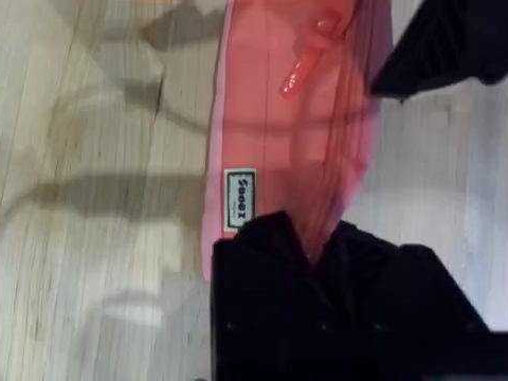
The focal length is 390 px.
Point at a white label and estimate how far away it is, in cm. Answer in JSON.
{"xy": [238, 199], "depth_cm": 22.0}
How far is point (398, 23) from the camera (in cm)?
28.7
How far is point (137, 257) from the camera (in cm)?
25.8
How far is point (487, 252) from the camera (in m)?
0.274
